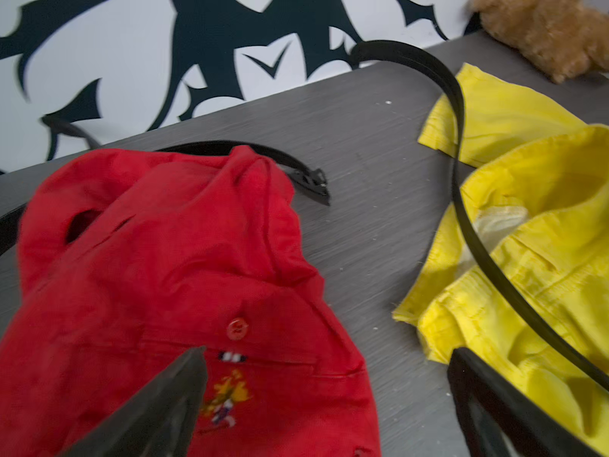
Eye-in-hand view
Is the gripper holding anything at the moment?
No, nothing
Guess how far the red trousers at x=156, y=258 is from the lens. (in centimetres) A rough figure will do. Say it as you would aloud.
eighteen centimetres
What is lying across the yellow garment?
A long black strap, possibly a belt, lies across the yellow garment.
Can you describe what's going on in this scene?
Crumpled red and yellow clothes lie on a grey surface with black belt-like straps around them. A fluffy brown item sits in the top right corner, and a white and dark patterned backdrop runs along the back. Two dark gripper fingers reach in from the bottom edge.
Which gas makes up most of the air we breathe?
Nitrogen
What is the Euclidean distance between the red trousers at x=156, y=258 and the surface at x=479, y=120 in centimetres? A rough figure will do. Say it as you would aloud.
forty-five centimetres
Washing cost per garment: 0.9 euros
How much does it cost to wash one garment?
Washing one garment costs 0.9 euros.
